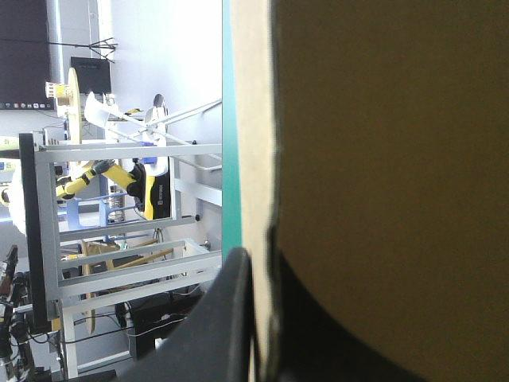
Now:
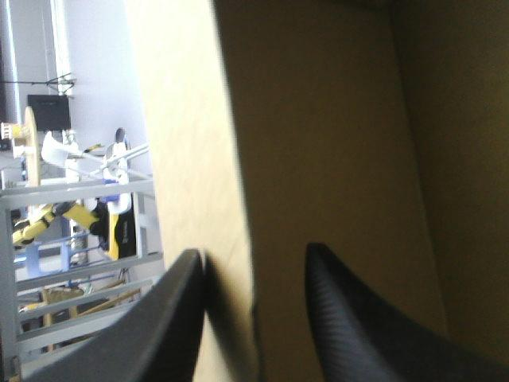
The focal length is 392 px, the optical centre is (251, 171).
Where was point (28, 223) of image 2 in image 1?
[69, 179]
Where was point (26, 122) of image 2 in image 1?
[69, 82]
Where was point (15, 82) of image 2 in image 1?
[59, 44]
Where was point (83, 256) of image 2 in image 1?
[120, 215]
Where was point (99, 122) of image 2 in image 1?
[139, 86]
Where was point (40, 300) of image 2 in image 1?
[80, 252]
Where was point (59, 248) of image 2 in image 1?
[97, 205]
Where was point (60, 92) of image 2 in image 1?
[102, 56]
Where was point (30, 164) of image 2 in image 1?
[72, 124]
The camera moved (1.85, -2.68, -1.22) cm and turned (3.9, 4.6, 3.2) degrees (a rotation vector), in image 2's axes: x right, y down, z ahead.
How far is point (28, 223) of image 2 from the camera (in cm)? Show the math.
Same point in image 1: (69, 179)
Lens distortion: small
Corrected for the turn = (69, 179) rotated by (-3.9, -4.6, -3.2) degrees = (30, 218)
Disparity in y = 218 - 223 = -5 px, too small to triangulate
Estimated depth ≈ 314.2 cm
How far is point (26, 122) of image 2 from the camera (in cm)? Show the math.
Same point in image 1: (69, 82)
Lens distortion: small
Corrected for the turn = (69, 82) rotated by (-3.9, -4.6, -3.2) degrees = (28, 118)
Disparity in y = 118 - 122 = -4 px, too small to triangulate
Estimated depth ≈ 321.5 cm
